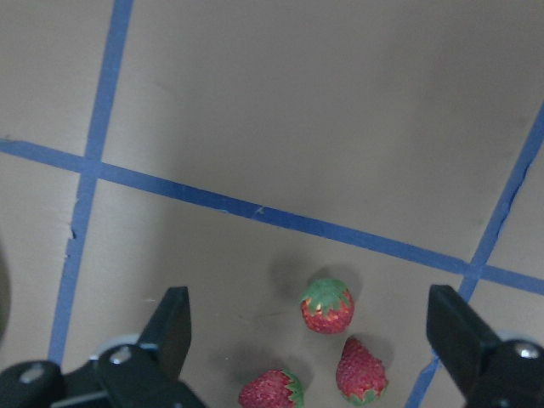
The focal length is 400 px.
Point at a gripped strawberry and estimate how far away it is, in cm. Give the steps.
Position in the image: (278, 388)
Endpoints: (242, 388), (302, 388)
Size in pixels = 302 - 242 = 60 px
True size: about 3.7 cm
Depth = focal length * true size / size in pixels = 400 * 3.7 / 60 = 24.7 cm
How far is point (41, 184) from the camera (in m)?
0.226
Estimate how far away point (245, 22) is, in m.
0.207
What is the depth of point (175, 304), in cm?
12.9
